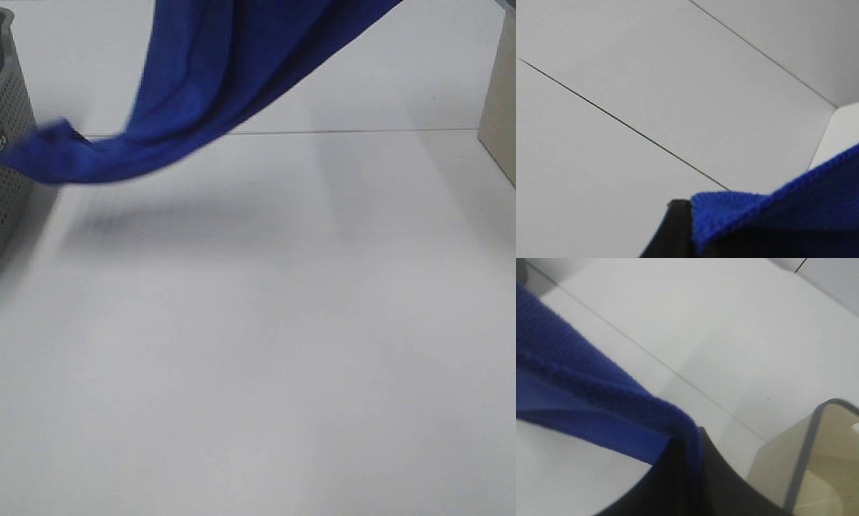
Prompt: Is distance camera to the point at (648, 148) smaller than 0.5 metres?
Response: No.

Prompt: camera to the point at (827, 136) distance pls
(Unit: m) Digits only.
Response: 1.171

Prompt: What distance separates the point at (763, 69) from the camera? (Unit: m) Digits only.
Response: 1.123

Prompt: What distance is the point at (550, 153) from the camera at? (Unit: m) Digits only.
Response: 0.942

Prompt: What's the camera depth reading for the point at (541, 125)? (Unit: m) Digits only.
Response: 0.940

Prompt: Calculate the distance from the point at (614, 1) to the point at (827, 136). (Unit: m) Digits only.
Response: 0.707

Prompt: Work out how far the point at (632, 131) is from the camera's viewpoint. (Unit: m) Digits only.
Response: 1.010

Prompt: What depth does the camera see the point at (614, 1) at? (Unit: m) Digits only.
Response: 1.004

